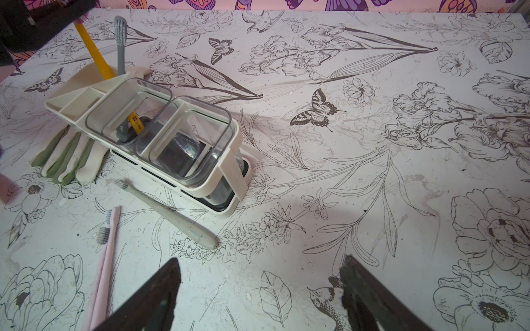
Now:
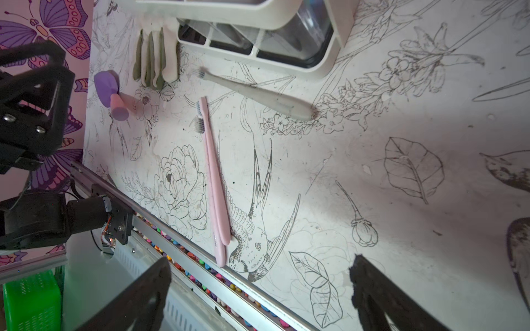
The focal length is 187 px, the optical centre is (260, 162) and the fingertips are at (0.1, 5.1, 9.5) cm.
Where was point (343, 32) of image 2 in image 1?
[241, 194]
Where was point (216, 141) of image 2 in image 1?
[117, 255]
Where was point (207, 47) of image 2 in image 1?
[138, 168]
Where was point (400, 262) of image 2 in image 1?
out of view
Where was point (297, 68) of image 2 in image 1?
[209, 209]
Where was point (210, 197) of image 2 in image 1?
[84, 328]
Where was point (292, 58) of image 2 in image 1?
[207, 202]
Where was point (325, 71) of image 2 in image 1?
[228, 214]
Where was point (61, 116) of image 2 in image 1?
out of view
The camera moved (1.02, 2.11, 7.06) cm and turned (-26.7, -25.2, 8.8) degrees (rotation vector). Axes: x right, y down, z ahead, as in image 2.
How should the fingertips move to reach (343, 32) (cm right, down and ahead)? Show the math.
In image 1: (241, 194)
Lens distortion: small, but non-square pixels can throw off triangulation
Depth by eye ≈ 15.1 cm
Right of the camera ≈ 6.8 cm
Down from the camera ≈ -9.9 cm
Offset = (right, down, depth) - fingertips = (6.8, -9.9, 15.1) - (0.1, 5.1, 9.5) = (6.7, -15.0, 5.6) cm
Is that point where the fingertips would close? no
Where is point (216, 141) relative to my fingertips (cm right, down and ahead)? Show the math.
In image 1: (117, 255)
Lens distortion: small, but non-square pixels can throw off triangulation
Depth by eye ≈ 24.9 cm
Right of the camera ≈ -5.9 cm
Down from the camera ≈ -2.6 cm
Offset = (right, down, depth) - fingertips = (-5.9, -2.6, 24.9) - (0.1, 5.1, 9.5) = (-6.0, -7.7, 15.4) cm
Is that point where the fingertips would close? no
